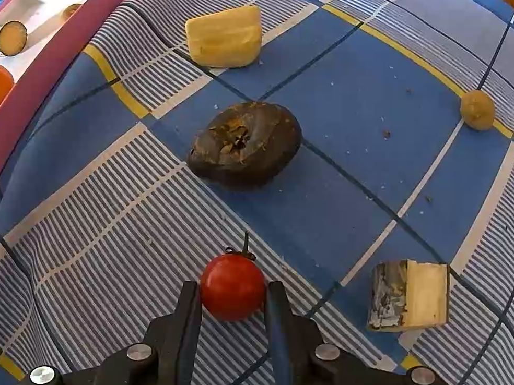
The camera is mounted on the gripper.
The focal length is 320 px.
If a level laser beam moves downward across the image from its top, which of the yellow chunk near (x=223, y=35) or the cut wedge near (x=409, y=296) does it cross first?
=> The yellow chunk
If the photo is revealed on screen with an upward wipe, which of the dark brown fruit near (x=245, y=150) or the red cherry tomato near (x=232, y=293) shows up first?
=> The red cherry tomato
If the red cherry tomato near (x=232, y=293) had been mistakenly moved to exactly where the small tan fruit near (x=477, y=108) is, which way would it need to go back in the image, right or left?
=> Left
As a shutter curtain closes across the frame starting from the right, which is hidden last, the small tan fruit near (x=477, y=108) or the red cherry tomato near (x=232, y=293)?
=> The red cherry tomato
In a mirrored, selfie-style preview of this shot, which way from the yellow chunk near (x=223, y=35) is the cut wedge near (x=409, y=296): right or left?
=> Left
